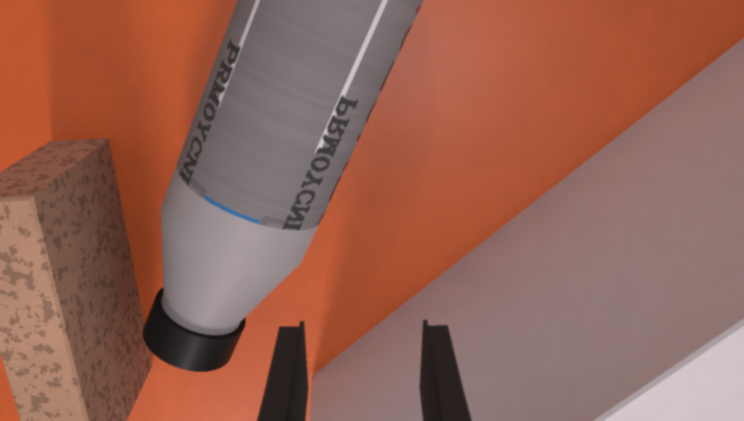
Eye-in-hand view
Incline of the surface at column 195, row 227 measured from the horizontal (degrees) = 28 deg
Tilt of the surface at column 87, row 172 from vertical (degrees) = 0 deg
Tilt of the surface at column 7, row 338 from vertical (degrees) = 90 deg
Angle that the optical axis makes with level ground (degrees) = 68 deg
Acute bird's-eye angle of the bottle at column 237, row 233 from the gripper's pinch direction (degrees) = 65 deg
